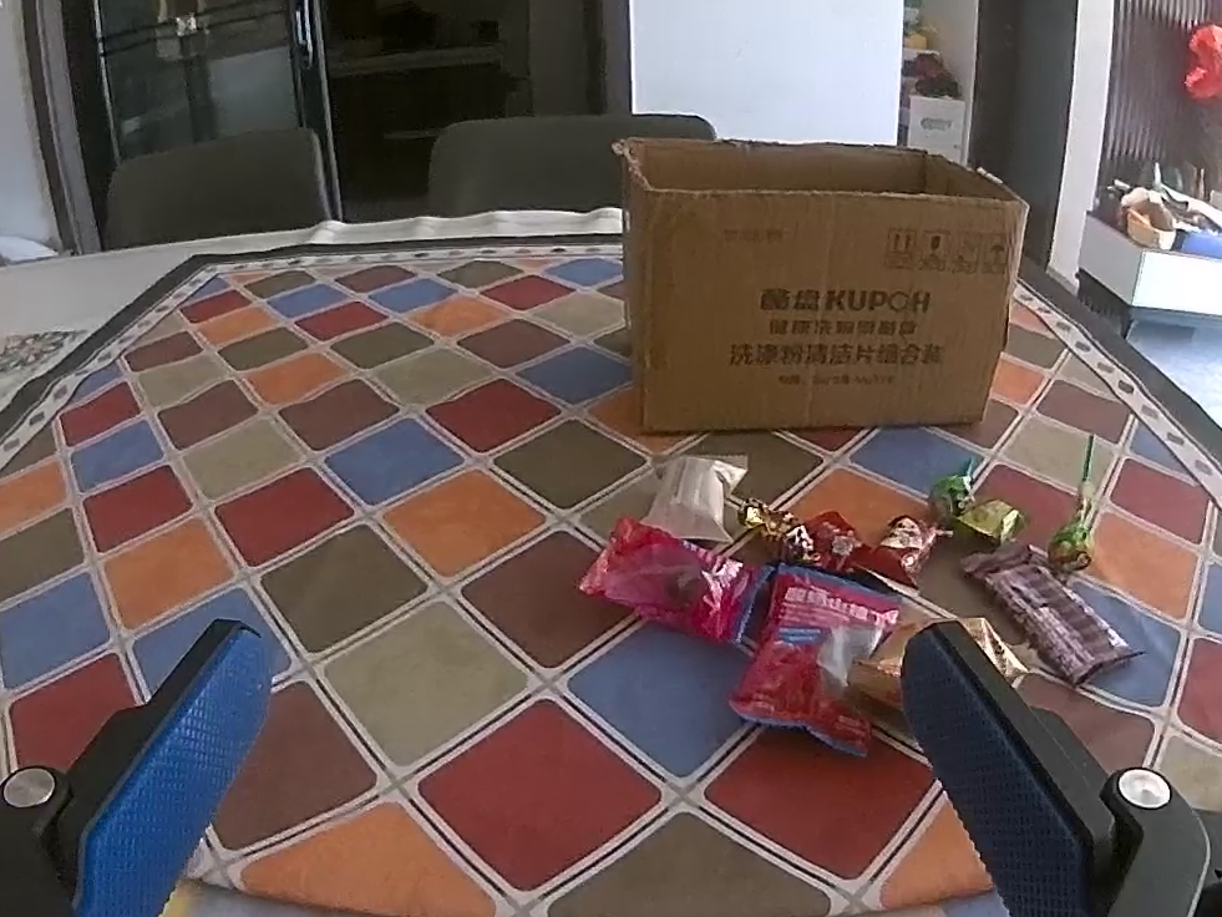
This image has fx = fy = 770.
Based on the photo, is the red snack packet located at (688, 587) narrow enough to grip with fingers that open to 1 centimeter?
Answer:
no
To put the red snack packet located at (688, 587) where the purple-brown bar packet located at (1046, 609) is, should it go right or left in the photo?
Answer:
right
